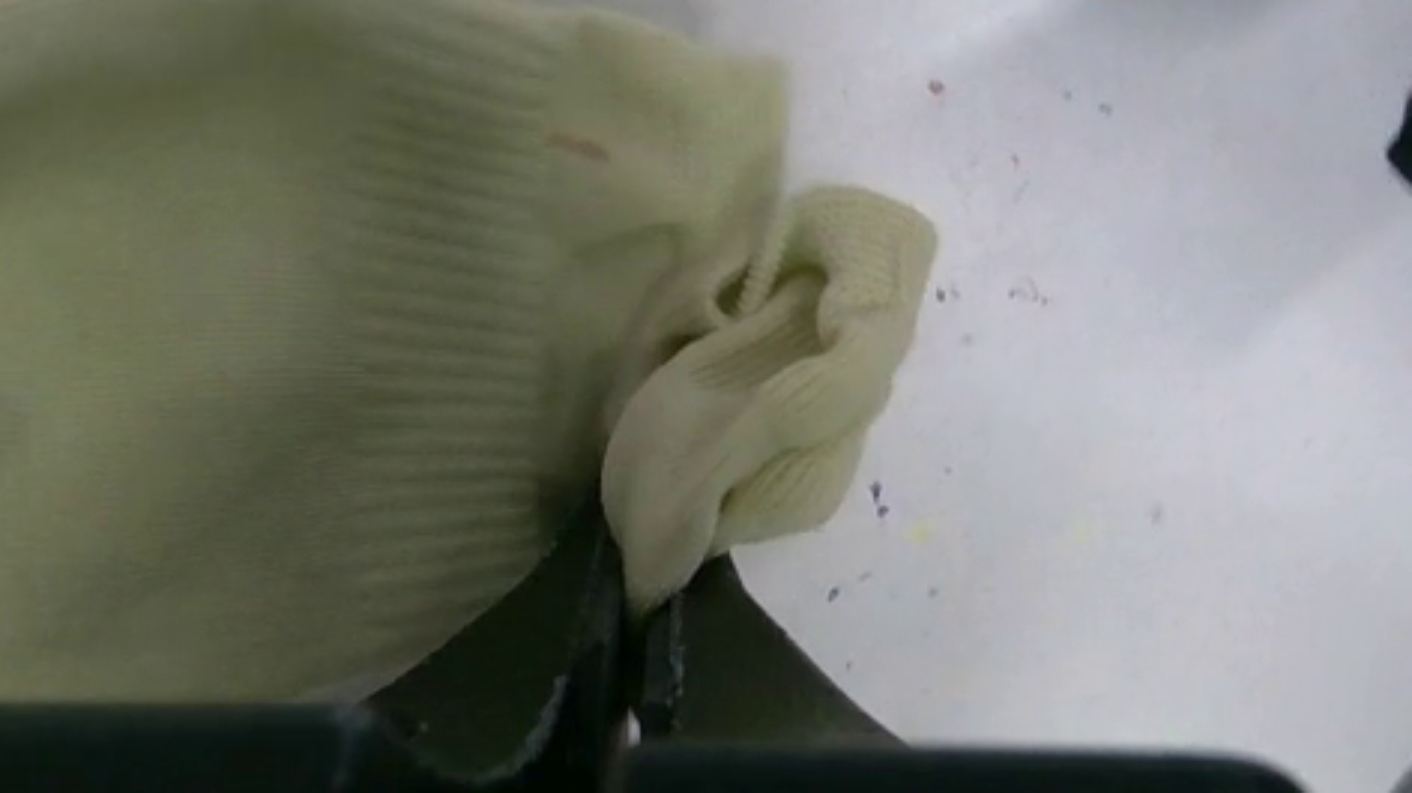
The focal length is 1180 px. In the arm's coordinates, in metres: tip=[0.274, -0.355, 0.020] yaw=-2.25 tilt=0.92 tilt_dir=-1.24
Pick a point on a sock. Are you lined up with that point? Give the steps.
Sock: pixel (198, 333)
Going straight down, the gripper lands at: (621, 498)
Error right in the picture ≈ -0.053 m
Error up in the picture ≈ 0.026 m
Picture right, in the arm's axes = (cos(yaw), sin(yaw)) = (cos(-2.25), sin(-2.25)) = (-0.628, -0.778)
Picture up, in the arm's axes = (-sin(yaw), cos(yaw)) = (0.778, -0.628)
Move = error right · picture right + error up · picture up = -0.053 · (-0.628, -0.778) + 0.026 · (0.778, -0.628) = (0.054, 0.025) m
Goal = tip + move = (0.274, -0.355) + (0.054, 0.025) = (0.328, -0.330) m
Distance to move = √(0.054² + 0.025²) = 0.060 m
Lined up (within 0.02 m)? 0.060 ≥ 0.02, so no
